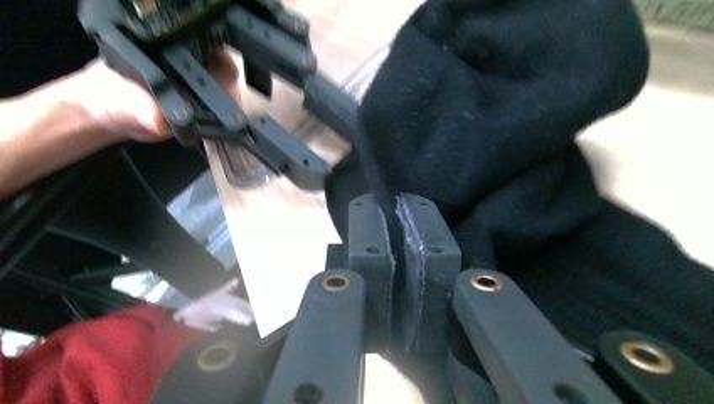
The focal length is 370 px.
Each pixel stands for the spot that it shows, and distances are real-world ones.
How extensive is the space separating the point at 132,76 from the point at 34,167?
0.212 m

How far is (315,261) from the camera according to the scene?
167 mm

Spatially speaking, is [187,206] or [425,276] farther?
[187,206]

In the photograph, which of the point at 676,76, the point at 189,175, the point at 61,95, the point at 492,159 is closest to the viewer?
the point at 492,159

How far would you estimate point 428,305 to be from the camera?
76 mm

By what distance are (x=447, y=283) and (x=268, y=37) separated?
0.156m

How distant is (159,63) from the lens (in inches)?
6.60

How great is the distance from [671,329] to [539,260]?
0.029 meters

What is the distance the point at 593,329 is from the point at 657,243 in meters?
0.027

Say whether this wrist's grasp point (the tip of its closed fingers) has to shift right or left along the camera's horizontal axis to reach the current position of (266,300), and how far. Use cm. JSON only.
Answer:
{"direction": "left", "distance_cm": 5.0}

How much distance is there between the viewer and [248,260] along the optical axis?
0.192m

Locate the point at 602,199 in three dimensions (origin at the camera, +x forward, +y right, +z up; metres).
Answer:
(0.097, 0.066, 0.000)

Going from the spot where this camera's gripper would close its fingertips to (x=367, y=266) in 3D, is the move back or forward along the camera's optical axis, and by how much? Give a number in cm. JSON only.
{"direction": "back", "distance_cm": 3.5}

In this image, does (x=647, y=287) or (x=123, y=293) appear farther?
(x=123, y=293)

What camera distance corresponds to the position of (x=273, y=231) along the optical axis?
19.4cm

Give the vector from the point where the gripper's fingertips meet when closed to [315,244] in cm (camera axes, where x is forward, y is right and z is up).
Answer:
(6.0, -2.8, -1.4)

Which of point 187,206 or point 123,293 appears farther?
point 187,206

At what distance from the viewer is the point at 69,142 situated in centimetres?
26.9

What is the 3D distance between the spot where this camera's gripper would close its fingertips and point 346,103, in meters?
0.079

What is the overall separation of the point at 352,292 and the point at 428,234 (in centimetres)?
2.5

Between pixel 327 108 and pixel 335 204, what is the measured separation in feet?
0.155

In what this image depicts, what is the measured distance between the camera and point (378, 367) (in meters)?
0.111

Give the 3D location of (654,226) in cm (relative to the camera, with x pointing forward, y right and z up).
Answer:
(9.2, 7.6, -0.7)

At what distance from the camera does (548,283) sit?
0.302ft

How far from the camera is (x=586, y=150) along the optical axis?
11.4cm

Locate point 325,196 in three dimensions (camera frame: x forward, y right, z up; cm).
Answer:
(17.1, -1.4, 0.2)

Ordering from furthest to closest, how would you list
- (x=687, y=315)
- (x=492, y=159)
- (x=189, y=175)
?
(x=189, y=175), (x=492, y=159), (x=687, y=315)
